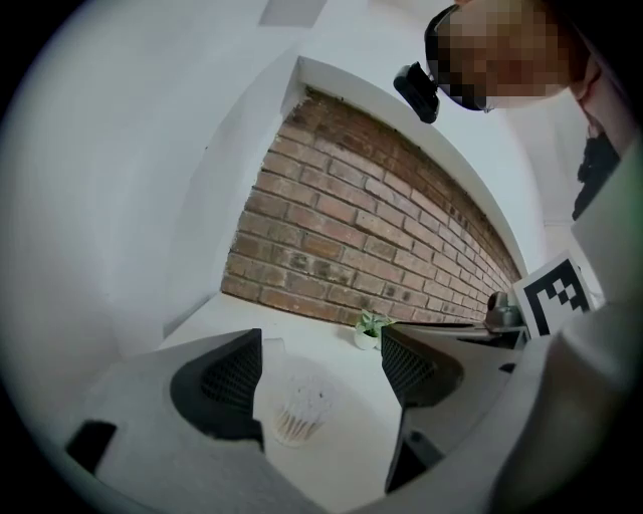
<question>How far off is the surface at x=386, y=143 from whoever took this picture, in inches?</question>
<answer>17.0</answer>
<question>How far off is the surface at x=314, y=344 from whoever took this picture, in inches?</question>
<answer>12.2</answer>
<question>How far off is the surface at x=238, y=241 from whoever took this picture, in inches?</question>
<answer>14.5</answer>
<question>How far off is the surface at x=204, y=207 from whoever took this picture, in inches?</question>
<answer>8.7</answer>
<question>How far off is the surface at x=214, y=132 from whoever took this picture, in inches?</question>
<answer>6.4</answer>
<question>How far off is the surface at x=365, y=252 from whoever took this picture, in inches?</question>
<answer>17.5</answer>
